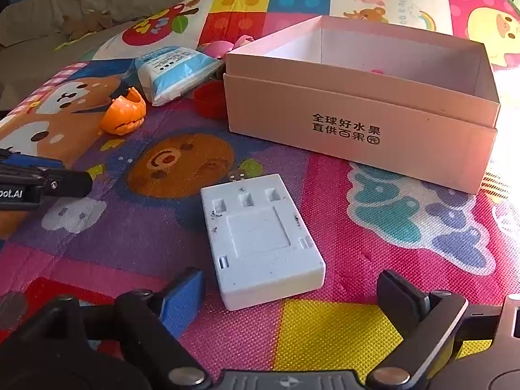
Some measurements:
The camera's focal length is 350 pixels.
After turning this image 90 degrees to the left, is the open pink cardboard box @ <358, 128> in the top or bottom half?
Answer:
top
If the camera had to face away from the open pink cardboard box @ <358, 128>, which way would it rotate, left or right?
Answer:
left
